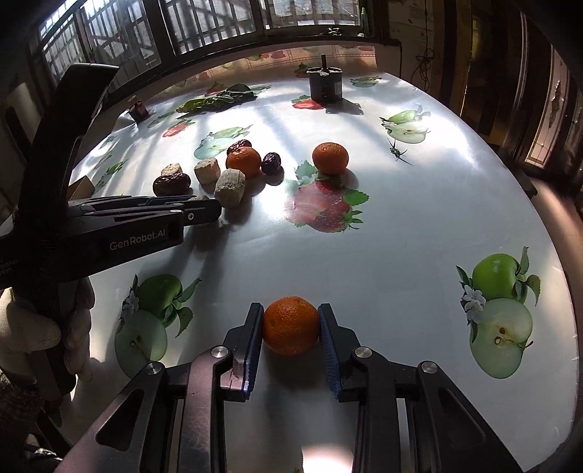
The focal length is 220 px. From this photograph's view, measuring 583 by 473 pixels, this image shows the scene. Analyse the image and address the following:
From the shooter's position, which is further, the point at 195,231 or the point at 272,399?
the point at 195,231

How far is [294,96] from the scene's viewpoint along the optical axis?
13.87 inches

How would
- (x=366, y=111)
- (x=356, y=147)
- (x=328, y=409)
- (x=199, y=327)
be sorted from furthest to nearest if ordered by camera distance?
1. (x=366, y=111)
2. (x=356, y=147)
3. (x=199, y=327)
4. (x=328, y=409)

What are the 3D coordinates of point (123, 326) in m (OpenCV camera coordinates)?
(-0.136, 0.062, 0.140)

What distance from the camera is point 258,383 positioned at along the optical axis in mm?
111

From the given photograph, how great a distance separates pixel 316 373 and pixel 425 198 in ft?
0.545

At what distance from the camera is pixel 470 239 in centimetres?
13.4

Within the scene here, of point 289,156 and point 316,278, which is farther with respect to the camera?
point 289,156

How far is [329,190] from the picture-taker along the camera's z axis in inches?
7.35

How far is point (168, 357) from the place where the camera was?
0.125 metres

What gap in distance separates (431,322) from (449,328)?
0.047ft

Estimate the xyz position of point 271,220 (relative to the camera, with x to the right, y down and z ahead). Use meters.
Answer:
(-0.013, -0.025, 0.177)

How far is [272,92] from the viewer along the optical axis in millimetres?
387

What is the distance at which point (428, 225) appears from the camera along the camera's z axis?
0.151 metres

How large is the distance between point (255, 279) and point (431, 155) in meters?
0.223

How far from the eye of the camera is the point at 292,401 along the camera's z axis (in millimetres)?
102

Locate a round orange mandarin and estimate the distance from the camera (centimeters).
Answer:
[290,325], 10.4 centimeters

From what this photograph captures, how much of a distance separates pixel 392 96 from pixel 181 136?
0.378 m
